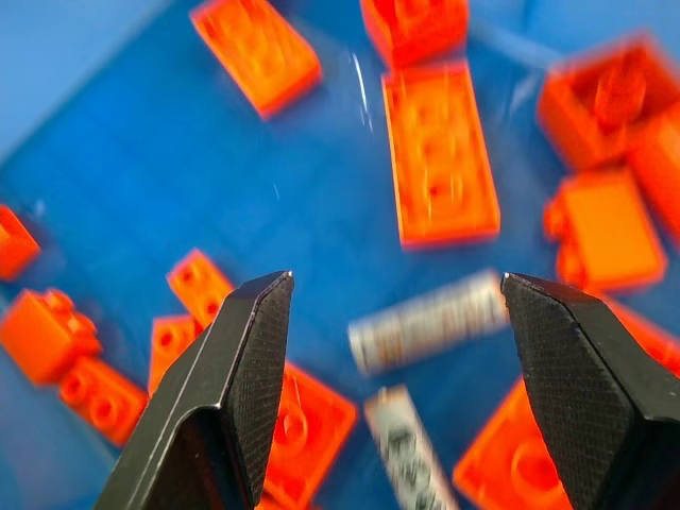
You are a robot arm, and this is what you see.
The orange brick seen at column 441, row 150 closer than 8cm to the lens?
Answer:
No
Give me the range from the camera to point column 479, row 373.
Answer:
13cm
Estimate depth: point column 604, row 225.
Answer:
13cm
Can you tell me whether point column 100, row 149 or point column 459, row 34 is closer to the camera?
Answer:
Point column 459, row 34
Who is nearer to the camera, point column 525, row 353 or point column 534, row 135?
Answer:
Point column 525, row 353
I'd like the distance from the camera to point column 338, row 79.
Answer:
18cm
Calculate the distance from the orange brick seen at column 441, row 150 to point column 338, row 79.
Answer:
6cm
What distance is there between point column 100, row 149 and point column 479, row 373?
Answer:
19cm
